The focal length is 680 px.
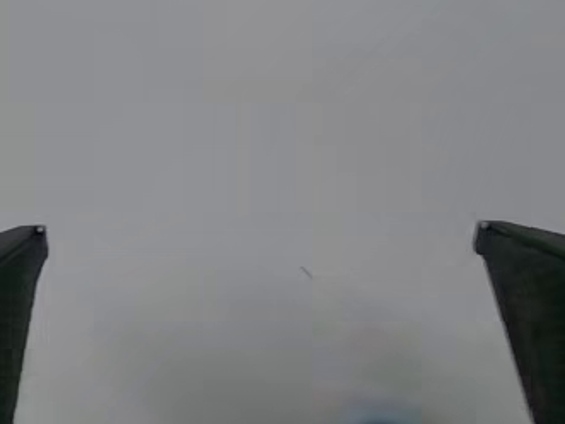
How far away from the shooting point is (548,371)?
0.295ft

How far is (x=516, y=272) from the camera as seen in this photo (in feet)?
0.324

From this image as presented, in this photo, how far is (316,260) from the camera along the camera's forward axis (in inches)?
7.07

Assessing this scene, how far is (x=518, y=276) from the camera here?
98mm
